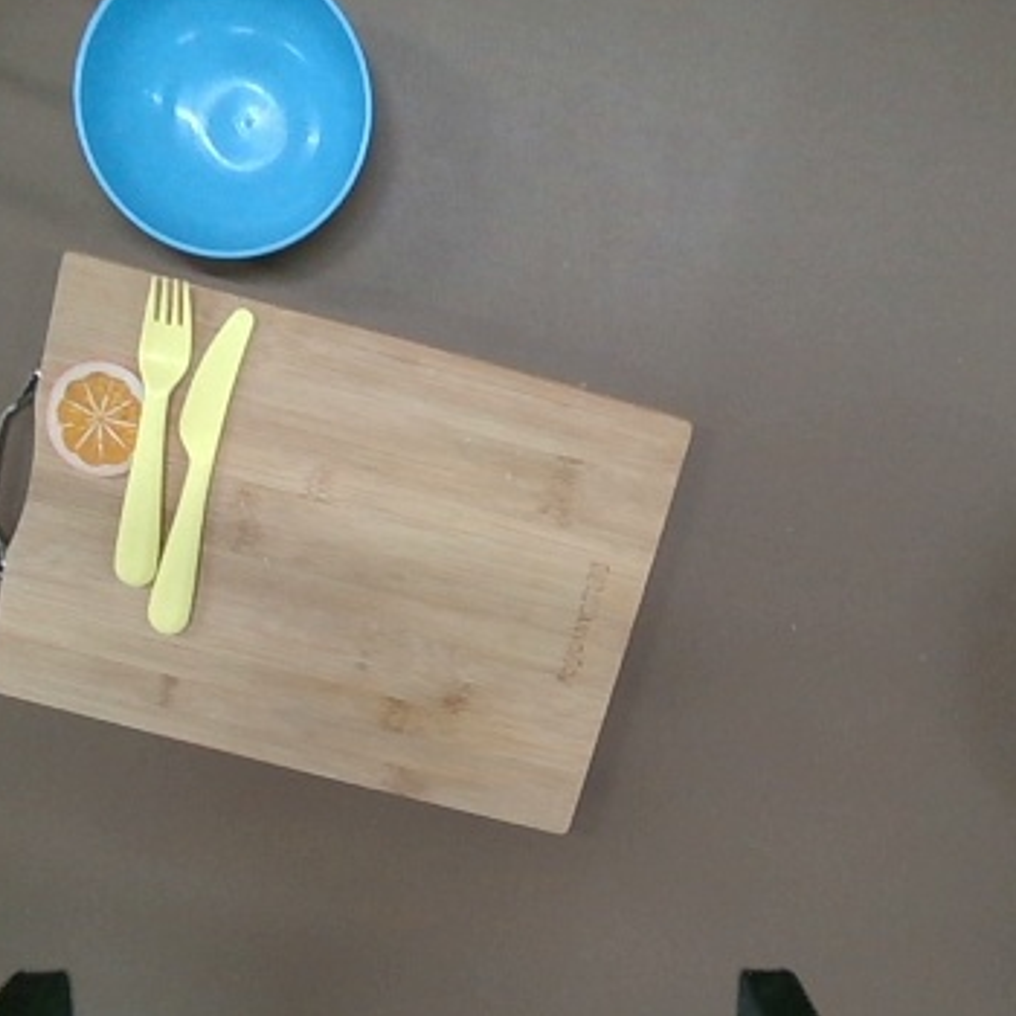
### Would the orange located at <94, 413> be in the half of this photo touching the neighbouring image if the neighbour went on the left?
Yes.

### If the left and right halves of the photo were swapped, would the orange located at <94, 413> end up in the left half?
No.

